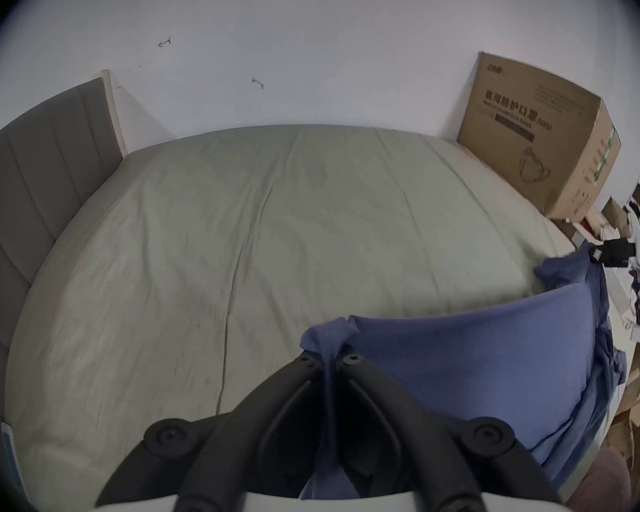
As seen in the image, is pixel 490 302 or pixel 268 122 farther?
pixel 268 122

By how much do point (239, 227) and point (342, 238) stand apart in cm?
16.1

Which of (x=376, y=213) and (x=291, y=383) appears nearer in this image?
(x=291, y=383)

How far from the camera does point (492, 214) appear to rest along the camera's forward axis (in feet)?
1.405

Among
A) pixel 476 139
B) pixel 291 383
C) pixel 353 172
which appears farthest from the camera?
pixel 476 139

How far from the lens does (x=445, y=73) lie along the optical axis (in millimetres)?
634

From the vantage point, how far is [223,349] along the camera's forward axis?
20.9cm

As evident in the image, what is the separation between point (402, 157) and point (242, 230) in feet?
1.639

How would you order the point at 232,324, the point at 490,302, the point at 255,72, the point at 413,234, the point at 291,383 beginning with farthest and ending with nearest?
the point at 255,72 → the point at 413,234 → the point at 490,302 → the point at 232,324 → the point at 291,383

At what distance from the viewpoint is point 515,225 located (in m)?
0.417

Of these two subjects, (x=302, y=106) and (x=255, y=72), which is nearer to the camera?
(x=255, y=72)

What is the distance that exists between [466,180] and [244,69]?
81.0cm

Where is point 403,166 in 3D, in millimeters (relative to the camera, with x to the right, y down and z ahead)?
(223, -241, 538)

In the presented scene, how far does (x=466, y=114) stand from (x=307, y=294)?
3.735 ft

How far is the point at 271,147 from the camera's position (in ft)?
1.853

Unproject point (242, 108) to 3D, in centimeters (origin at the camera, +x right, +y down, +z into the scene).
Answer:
(-28.8, -54.0, 67.1)

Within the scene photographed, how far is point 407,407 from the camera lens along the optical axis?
5.7 cm

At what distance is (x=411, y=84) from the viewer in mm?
679

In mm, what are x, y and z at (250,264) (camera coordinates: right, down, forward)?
(-93, 11, 288)

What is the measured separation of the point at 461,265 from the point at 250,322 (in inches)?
12.52

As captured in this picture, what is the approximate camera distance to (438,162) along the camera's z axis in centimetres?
60.3

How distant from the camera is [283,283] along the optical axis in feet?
0.887

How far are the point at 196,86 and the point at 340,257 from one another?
807 mm
